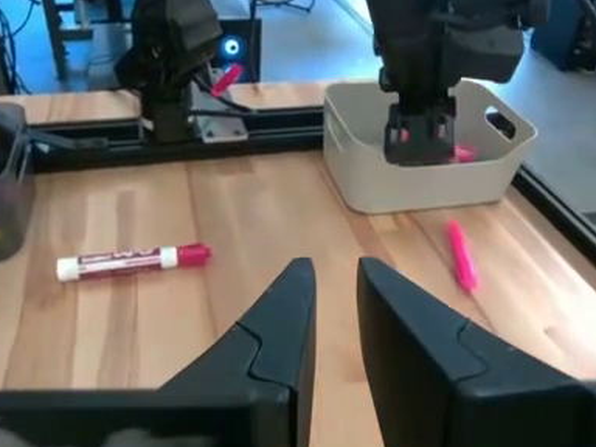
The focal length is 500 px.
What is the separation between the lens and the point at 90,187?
1.661 ft

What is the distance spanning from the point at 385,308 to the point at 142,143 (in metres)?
0.494

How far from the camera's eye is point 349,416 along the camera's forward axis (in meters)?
0.338

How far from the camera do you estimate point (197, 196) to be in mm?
508

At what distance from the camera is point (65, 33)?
245.4cm

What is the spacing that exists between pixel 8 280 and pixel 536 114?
2707 mm

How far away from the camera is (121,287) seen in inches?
16.07

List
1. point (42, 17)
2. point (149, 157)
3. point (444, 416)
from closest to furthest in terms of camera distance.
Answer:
1. point (444, 416)
2. point (149, 157)
3. point (42, 17)

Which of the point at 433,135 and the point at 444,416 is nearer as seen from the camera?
the point at 444,416

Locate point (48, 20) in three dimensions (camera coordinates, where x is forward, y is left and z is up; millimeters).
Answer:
(2343, 1188, 965)

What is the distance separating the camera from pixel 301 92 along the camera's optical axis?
67.2 cm

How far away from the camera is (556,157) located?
2.263 m

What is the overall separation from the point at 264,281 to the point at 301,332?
356mm

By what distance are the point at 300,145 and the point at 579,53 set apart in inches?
124.20

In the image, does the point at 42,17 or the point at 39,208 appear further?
the point at 42,17

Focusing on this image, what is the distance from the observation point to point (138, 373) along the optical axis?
1.154ft

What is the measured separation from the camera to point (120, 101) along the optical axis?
2.088ft

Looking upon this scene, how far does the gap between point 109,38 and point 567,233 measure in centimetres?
259.0

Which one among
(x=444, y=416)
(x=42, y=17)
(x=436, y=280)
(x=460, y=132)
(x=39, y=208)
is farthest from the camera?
(x=42, y=17)

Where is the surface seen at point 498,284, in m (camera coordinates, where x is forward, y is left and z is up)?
(0.443, -0.175, -0.053)

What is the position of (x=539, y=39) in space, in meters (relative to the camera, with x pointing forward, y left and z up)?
(3.229, -1.575, 1.200)

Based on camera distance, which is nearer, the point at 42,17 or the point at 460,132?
the point at 460,132

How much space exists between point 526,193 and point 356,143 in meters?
0.220
